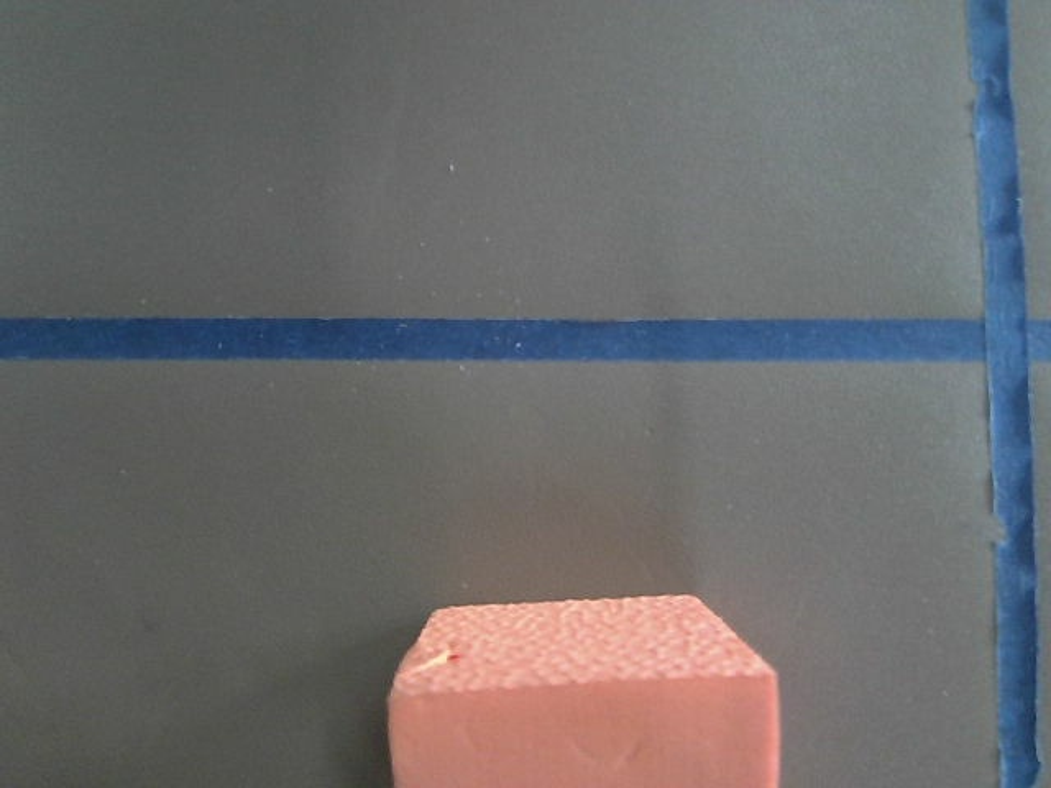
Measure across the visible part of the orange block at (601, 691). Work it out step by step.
True size: about 6.0 cm
Edge pixels: (391, 691), (777, 691)
Size in the image = 777 - 391 = 386 px
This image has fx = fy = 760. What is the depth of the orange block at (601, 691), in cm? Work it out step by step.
Distance from the camera = focal length * true size / size in the image = 760 * 6.0 / 386 = 11.8 cm
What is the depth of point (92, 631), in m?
0.176
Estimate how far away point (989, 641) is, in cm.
17.3
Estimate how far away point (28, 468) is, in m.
0.179
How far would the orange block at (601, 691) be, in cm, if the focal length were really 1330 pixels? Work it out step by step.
Distance from the camera = focal length * true size / size in the image = 1330 * 6.0 / 386 = 20.7 cm
